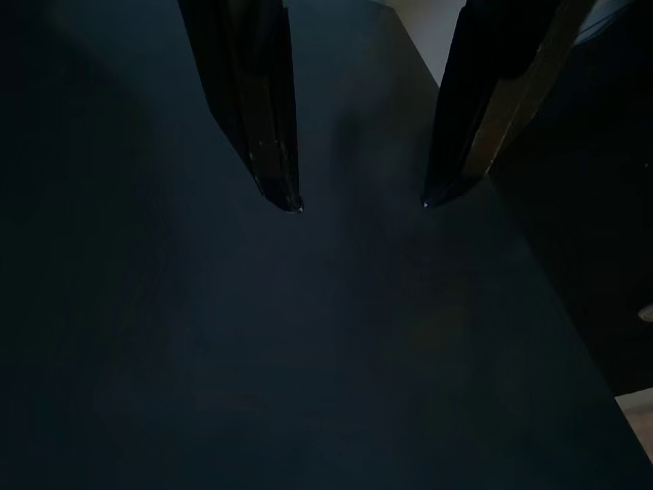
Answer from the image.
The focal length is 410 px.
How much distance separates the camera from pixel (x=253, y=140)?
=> That's 0.080 m.
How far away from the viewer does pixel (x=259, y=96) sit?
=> 0.072 m, roughly.
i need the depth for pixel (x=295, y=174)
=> It's about 0.094 m away.
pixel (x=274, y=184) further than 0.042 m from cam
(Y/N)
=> Y.
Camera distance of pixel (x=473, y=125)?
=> 0.077 m.
